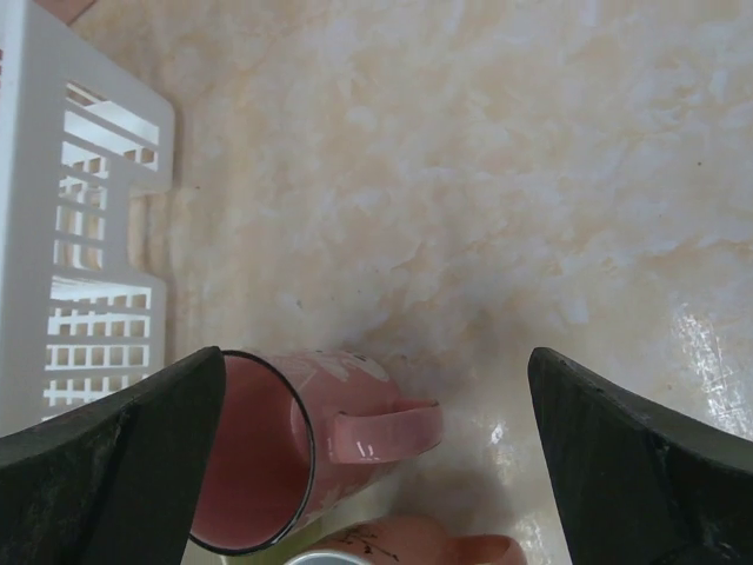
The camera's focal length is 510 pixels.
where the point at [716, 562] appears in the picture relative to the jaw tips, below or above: Below.
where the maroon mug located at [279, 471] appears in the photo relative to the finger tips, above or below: Below.
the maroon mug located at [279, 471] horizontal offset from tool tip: 5.8 cm left.
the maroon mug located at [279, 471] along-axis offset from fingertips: 2.5 cm.
